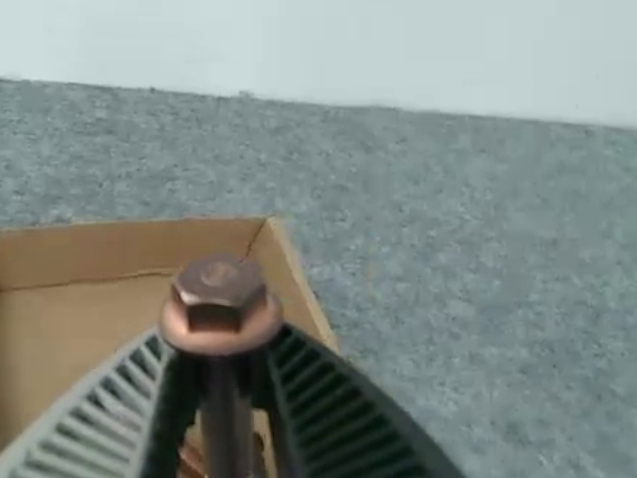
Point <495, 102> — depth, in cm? 55.6
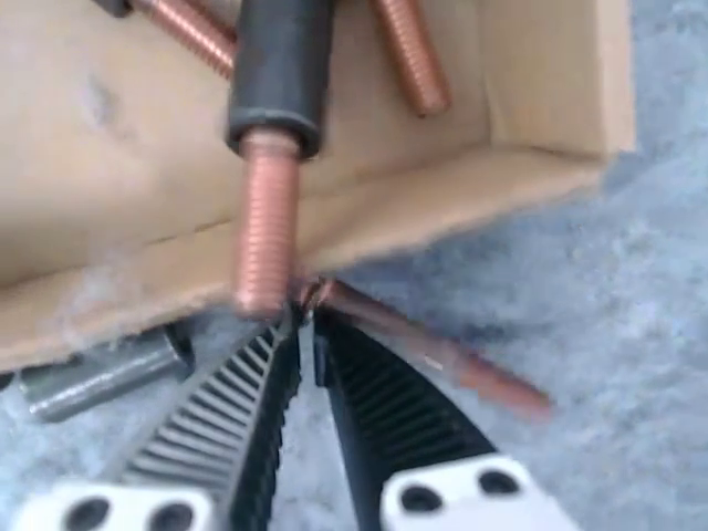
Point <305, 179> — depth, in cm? 11.5
